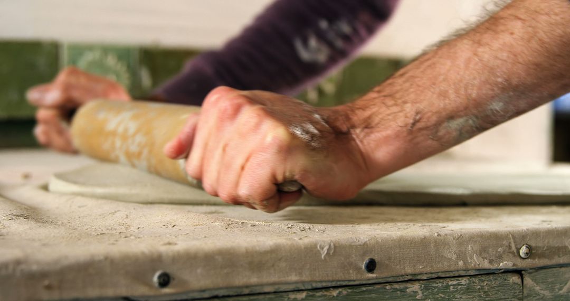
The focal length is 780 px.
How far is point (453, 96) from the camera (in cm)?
40.4
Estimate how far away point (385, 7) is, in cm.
71.8
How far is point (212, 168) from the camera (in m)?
0.41
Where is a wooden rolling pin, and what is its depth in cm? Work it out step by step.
Pixel: (136, 136)
Edges: (73, 117), (300, 186)
Apparent size = sqrt((300 - 73)**2 + (186 - 117)**2) = 237 px
Physical size ~ 16.0 cm
Distance = focal length * physical size / apparent size = 780 * 16.0 / 237 = 52.7 cm
